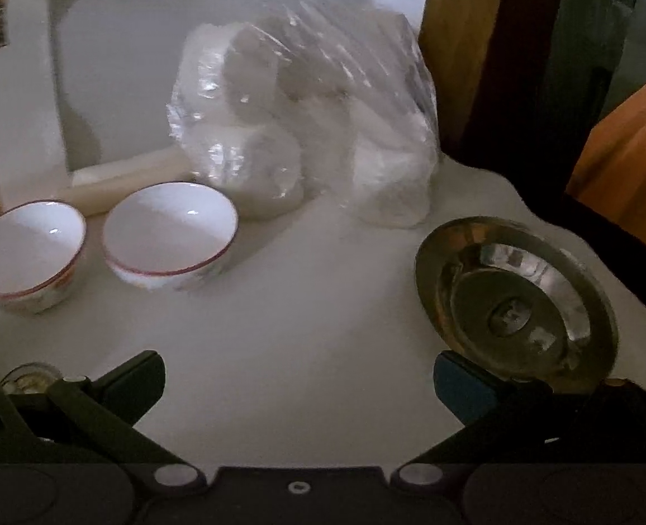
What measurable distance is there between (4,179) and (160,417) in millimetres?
205

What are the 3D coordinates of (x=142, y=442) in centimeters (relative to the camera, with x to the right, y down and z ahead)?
(-3.3, 3.4, 6.7)

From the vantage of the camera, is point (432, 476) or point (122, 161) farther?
point (122, 161)

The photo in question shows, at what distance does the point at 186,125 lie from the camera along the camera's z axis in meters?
0.256

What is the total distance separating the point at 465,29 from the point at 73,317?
0.408 m

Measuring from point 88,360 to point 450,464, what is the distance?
21.0cm

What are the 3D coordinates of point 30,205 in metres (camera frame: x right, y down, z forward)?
(-0.201, -0.039, 0.236)

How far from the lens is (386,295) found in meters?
0.272

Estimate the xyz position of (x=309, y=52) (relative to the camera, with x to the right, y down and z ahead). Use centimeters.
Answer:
(-0.7, -13.2, 24.1)

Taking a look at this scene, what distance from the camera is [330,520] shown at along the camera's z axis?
1.98 inches

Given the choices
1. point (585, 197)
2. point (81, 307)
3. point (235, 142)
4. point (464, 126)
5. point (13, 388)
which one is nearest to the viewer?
point (13, 388)

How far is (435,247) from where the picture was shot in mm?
278

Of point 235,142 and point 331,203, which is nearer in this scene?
point 235,142

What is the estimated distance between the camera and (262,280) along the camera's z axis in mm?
267

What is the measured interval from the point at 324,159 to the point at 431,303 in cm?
13.0

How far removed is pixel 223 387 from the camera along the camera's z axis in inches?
8.28

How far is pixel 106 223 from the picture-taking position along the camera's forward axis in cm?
23.5

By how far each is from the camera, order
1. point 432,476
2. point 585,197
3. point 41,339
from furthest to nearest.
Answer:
point 585,197
point 41,339
point 432,476

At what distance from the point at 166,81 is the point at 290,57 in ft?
0.383

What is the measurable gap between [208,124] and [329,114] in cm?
8.3

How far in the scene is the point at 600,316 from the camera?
9.91 inches

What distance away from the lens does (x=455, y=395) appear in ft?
0.396

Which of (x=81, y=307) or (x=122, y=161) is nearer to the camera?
(x=81, y=307)
